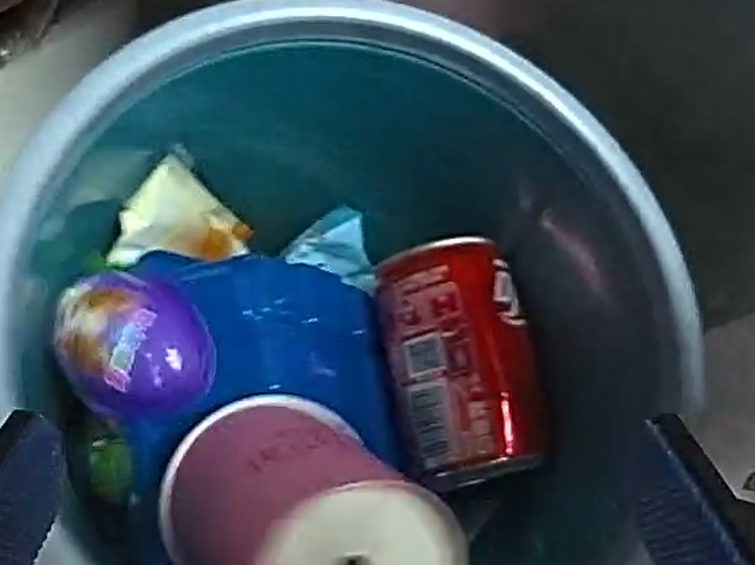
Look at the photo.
Question: The red can — real length in inches?
Answer: 3.7 in.

Question: Could you work out the distance between the purple cup at x=316, y=534 and the purple egg at x=130, y=346 in inches?
Answer: 3.5 in.

Question: Let me know the depth of the blue wrapper. (Unit: inches)
Answer: 11.0 in.

Question: the red can broader than 1 in
Write 1 for yes and 0 for no.
Answer: 1

Question: Need the farther of the blue bin and the purple cup from the camera.
Answer: The blue bin.

